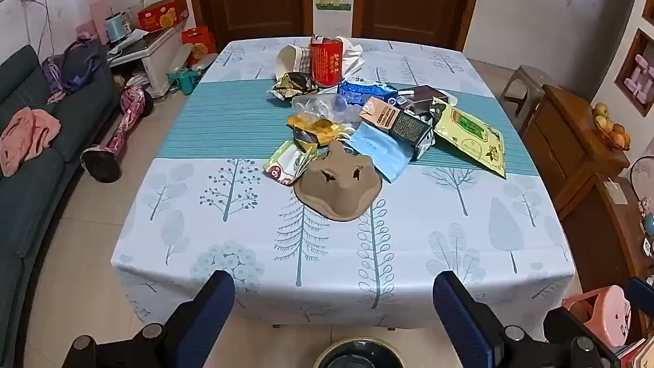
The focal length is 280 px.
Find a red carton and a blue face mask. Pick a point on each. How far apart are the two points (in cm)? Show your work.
Red carton: at (167, 13), depth: about 137.7 cm
Blue face mask: at (390, 156), depth: about 37.2 cm
Offset across the image: about 175.3 cm
Depth offset = 137.7 - 37.2 = 100.5 cm
Distance = sqrt(offset across the image^2 + depth offset^2) = sqrt(175.3^2 + 100.5^2) = 202.1 cm
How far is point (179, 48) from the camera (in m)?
1.63
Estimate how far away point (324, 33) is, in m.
1.83
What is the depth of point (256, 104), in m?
0.47
